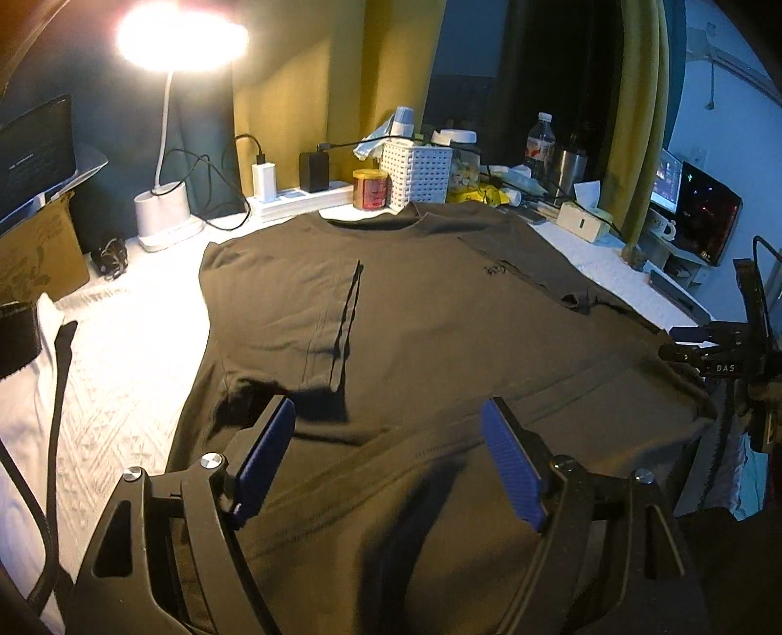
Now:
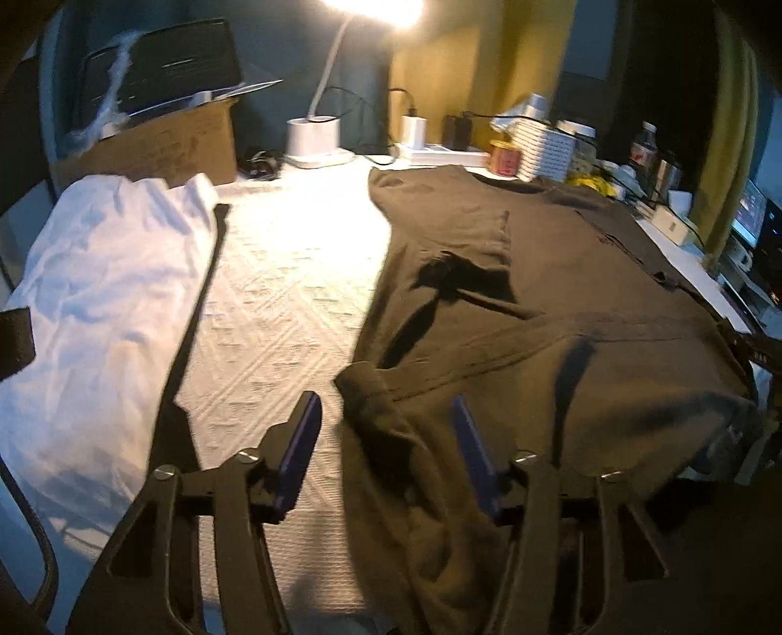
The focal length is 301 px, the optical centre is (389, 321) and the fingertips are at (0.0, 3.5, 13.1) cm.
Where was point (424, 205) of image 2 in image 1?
[255, 286]
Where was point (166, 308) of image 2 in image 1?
[28, 472]
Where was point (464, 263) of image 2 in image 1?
[270, 387]
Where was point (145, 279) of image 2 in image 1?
[10, 437]
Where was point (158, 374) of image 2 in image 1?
out of view
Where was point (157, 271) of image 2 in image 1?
[16, 427]
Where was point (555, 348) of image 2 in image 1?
[392, 490]
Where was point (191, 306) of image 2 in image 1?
[46, 466]
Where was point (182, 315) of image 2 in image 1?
[41, 478]
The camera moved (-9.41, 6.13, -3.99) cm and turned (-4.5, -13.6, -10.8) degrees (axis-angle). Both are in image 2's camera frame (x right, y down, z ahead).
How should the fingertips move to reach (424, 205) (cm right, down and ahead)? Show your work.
Same point in image 1: (255, 286)
Lens distortion: too large to triangulate
Depth by eye: about 32.8 cm
Right of the camera: about 4.1 cm
Down from the camera: about -13.5 cm
From the fingertips = (right, down, depth) - fingertips = (4.1, -13.5, 32.8) - (0.0, 3.5, 13.1) = (4.1, -17.0, 19.7) cm
If I closed now, would that point be between the fingertips? no
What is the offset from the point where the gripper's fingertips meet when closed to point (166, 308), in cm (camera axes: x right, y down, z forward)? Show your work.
Same point in image 1: (28, 472)
Lens distortion: too large to triangulate
Depth by eye: about 16.8 cm
Right of the camera: about -15.6 cm
Down from the camera: about -0.9 cm
From the fingertips = (right, down, depth) - fingertips = (-15.6, -0.9, 16.8) - (0.0, 3.5, 13.1) = (-15.6, -4.4, 3.7) cm
If I closed now, would that point be between the fingertips? no
